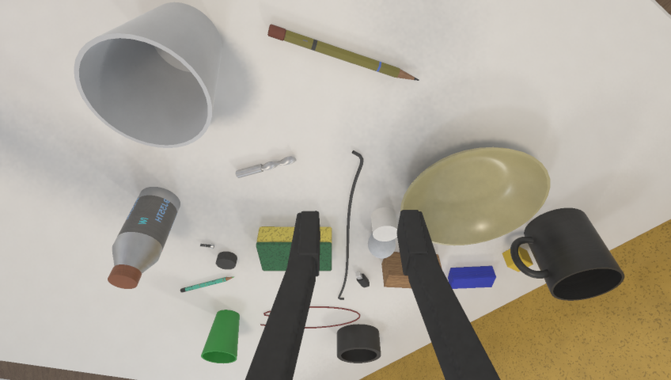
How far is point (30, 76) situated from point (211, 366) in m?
0.830

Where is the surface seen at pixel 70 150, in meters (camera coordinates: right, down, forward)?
(-0.306, -0.046, 0.410)

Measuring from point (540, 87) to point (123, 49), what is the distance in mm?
378

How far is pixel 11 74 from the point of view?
13.46 inches

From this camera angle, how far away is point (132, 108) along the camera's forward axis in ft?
0.941

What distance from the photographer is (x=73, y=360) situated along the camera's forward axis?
90.2 centimetres

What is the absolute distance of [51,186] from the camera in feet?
1.483

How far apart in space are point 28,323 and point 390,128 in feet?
2.822

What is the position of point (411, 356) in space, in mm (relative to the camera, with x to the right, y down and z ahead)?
(228, 497, 1060)

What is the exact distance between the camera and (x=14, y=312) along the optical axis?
2.318 ft

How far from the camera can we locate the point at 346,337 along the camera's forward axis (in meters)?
0.738

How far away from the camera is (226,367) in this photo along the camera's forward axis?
944 mm

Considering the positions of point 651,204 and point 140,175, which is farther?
point 651,204

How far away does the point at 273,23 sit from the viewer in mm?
309

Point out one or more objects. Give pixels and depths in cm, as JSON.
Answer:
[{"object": "sponge", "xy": [280, 245], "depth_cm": 48.8}, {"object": "ball", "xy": [380, 247], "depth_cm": 49.0}, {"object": "cup", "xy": [153, 77], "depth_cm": 31.3}, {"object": "cap", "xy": [384, 224], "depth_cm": 46.3}, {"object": "pencil", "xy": [337, 52], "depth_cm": 31.8}, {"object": "bottle", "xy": [142, 236], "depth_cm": 40.3}]

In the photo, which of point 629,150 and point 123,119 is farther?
point 629,150

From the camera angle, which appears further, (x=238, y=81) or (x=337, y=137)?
(x=337, y=137)

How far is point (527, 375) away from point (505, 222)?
1.556 feet
